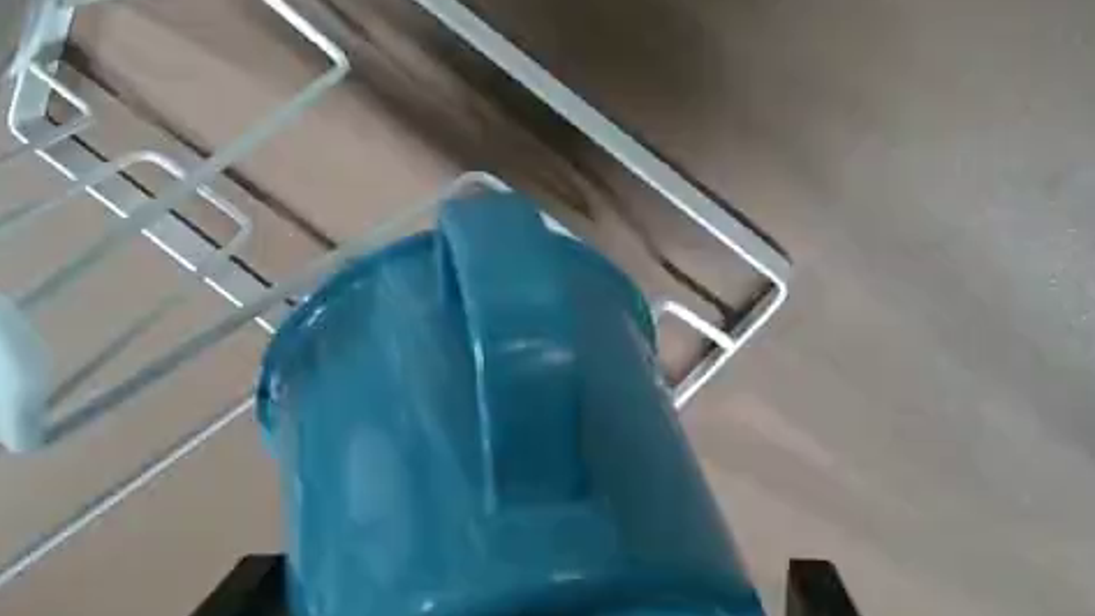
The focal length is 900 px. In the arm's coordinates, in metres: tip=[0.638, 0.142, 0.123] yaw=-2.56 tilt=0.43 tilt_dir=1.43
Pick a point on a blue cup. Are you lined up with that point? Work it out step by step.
Blue cup: at (505, 517)
Going straight down, the gripper lands at: (542, 577)
Offset right in the picture ~ 0.007 m (as if seen from straight overhead; perspective puts the point's pixel left of the landing spot)
Offset up in the picture ~ 0.038 m
Picture right, in the arm's axes = (cos(yaw), sin(yaw)) = (cos(-2.56), sin(-2.56)) = (-0.836, -0.549)
Picture up, in the arm's axes = (-sin(yaw), cos(yaw)) = (0.549, -0.836)
Move = offset right * picture right + offset up * picture up = 0.007 * (-0.836, -0.549) + 0.038 * (0.549, -0.836) = (0.015, -0.036) m
Goal = tip + move = (0.638, 0.142) + (0.015, -0.036) = (0.653, 0.106) m
Length of the move = sqrt(0.015**2 + (-0.036)**2) = 0.039 m
Lined up (within 0.02 m)? 0.039 >= 0.02, so no
